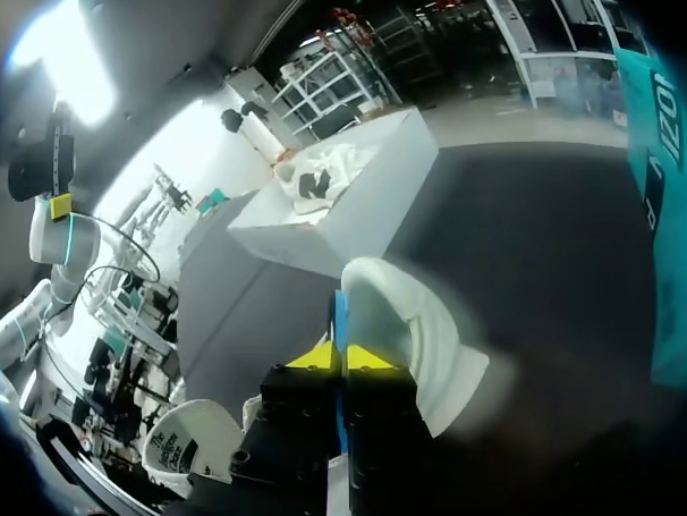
Could you estimate how far the spot at pixel (189,120) is from the camera? Give it in metres. Answer in JSON.
Answer:
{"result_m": 3.28}
What depth would a depth sensor at the camera report for the spot at pixel (446,118)? Give it in metres. Answer in JSON.
Answer:
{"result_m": 2.34}
The spot at pixel (274,361): less than 0.2 m from camera? Answer in JSON.
Answer:
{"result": false}
